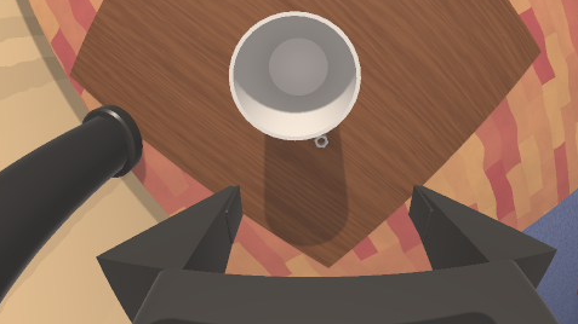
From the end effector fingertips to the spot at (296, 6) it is 20.5 centimeters.
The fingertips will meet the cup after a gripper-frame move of 2.2 centimeters left, 4.2 centimeters up and 16.7 centimeters forward.
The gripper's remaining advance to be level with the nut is 16.8 centimeters.
